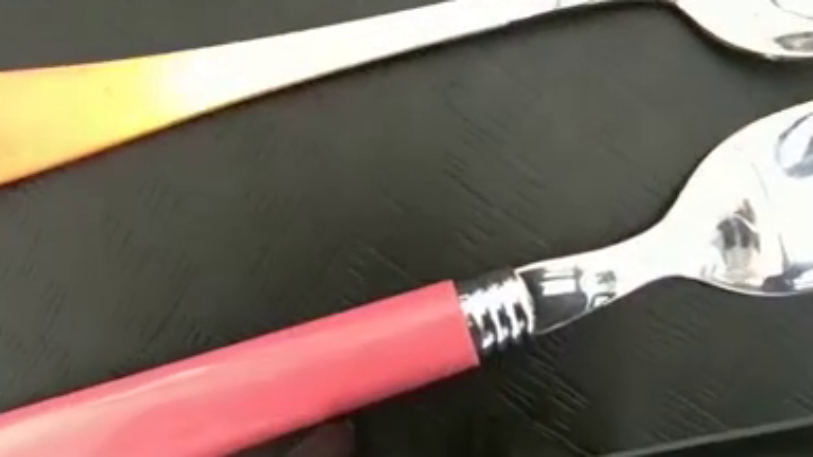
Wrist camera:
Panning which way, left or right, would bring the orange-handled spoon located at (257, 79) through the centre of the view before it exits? left
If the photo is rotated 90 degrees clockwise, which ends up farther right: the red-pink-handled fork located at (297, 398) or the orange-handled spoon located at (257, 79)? the orange-handled spoon
